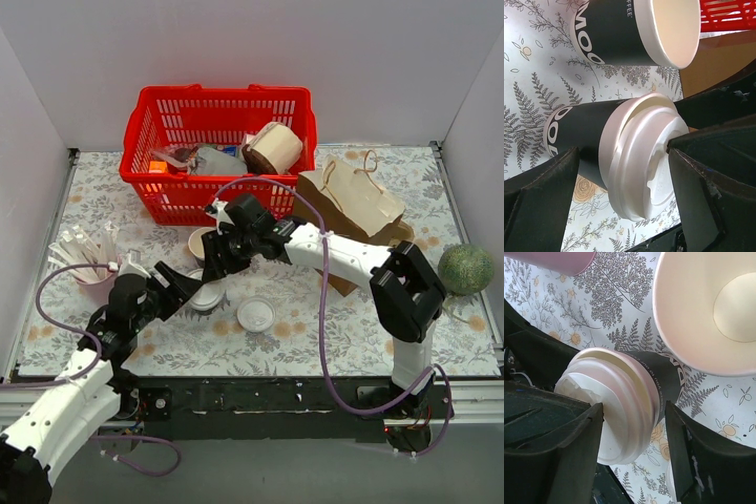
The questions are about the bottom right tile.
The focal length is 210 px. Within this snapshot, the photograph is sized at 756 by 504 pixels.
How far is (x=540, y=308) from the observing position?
357 mm

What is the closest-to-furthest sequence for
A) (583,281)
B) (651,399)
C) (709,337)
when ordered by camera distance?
(651,399)
(709,337)
(583,281)

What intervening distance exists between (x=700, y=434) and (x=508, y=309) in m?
0.194

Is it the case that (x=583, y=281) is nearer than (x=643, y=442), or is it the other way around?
(x=643, y=442)

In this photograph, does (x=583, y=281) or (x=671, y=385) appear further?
(x=583, y=281)

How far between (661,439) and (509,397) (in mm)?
191

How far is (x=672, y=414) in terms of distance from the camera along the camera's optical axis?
0.415ft

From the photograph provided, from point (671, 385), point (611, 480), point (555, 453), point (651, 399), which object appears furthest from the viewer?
point (611, 480)

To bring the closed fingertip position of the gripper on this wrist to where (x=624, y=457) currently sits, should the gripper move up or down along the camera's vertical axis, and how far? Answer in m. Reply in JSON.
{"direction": "down", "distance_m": 0.036}

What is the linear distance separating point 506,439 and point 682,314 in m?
0.153

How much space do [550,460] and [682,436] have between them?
0.062 m

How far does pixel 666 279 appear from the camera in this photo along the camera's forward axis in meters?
0.122

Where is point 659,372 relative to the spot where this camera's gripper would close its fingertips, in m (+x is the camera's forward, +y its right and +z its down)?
(0.022, 0.021, -0.026)

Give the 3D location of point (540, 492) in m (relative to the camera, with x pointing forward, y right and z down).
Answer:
(0.061, -0.026, 0.034)

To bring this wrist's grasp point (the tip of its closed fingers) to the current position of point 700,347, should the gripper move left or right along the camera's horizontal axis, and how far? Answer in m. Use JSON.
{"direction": "right", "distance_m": 0.044}

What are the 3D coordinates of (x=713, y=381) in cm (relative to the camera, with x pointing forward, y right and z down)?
(21.6, 8.9, 0.4)

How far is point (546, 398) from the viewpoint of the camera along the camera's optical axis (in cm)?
13.5

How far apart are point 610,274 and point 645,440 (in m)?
0.217

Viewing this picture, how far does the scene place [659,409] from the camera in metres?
0.158

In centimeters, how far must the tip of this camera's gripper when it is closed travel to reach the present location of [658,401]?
2.0

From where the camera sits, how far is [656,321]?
123 millimetres

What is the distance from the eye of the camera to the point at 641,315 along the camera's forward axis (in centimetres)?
25.1

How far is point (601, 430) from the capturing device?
14.4 cm

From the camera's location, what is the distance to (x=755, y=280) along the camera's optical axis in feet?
0.583

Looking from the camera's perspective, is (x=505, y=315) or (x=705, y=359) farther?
(x=505, y=315)

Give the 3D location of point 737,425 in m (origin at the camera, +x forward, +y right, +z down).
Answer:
(0.210, 0.112, 0.049)

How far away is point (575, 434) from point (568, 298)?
0.278m
